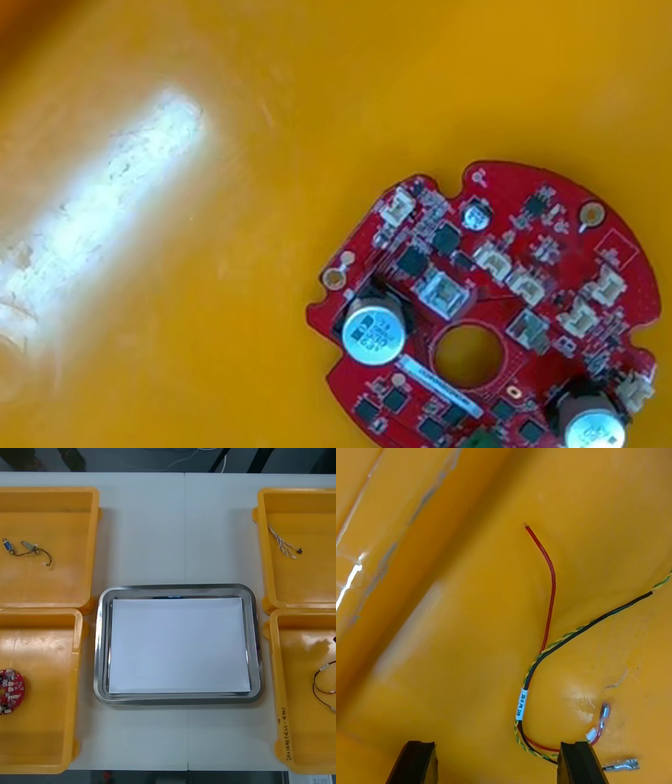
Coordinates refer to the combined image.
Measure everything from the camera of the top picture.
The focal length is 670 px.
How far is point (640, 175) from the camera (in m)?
0.185
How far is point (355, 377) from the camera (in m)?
0.185
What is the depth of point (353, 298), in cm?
17.6
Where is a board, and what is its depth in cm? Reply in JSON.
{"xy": [486, 319], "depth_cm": 17.9}
